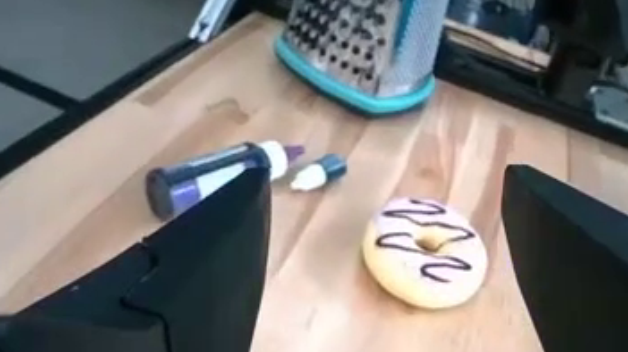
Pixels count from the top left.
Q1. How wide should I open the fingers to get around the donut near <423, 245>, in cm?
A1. 8 cm

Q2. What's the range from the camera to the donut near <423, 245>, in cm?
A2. 38 cm

